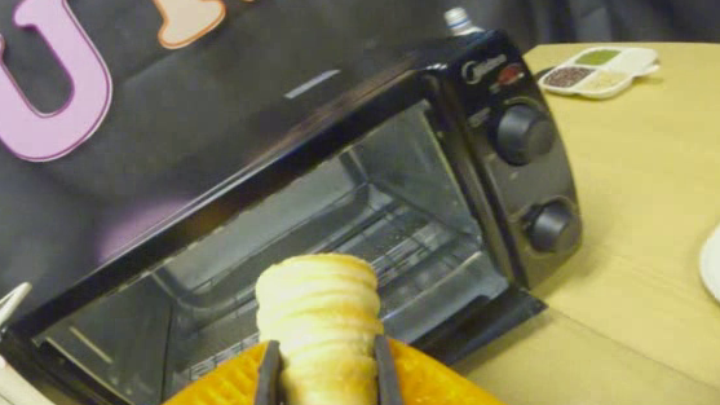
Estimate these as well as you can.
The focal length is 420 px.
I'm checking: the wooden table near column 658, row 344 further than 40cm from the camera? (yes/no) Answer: no
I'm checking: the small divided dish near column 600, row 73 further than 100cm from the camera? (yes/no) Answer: no
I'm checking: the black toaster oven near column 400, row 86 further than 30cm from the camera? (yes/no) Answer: no
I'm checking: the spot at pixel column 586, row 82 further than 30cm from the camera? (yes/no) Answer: yes
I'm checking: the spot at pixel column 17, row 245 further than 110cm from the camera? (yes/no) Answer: no
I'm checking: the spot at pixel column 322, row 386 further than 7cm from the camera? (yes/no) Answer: yes
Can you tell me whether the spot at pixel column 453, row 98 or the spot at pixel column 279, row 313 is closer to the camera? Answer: the spot at pixel column 279, row 313
